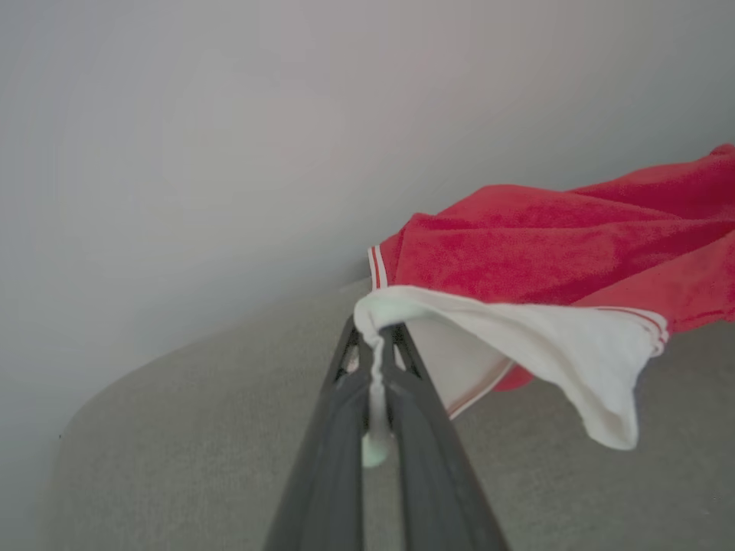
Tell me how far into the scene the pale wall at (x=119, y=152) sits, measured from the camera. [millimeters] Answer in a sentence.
Seen from the camera, the pale wall at (x=119, y=152) lies at a depth of 327 millimeters.

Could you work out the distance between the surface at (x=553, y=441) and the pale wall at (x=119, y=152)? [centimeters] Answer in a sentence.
The direct distance between the surface at (x=553, y=441) and the pale wall at (x=119, y=152) works out to 40.3 centimeters.

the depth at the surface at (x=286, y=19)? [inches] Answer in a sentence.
The estimated depth of the surface at (x=286, y=19) from the camera is 10.9 inches.

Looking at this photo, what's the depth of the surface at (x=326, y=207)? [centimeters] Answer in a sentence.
The surface at (x=326, y=207) appears at a camera distance of 40.8 centimeters.

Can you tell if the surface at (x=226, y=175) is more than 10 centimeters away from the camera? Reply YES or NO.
YES.

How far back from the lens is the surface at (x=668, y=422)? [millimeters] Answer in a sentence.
The distance from the camera to the surface at (x=668, y=422) is 216 millimeters.

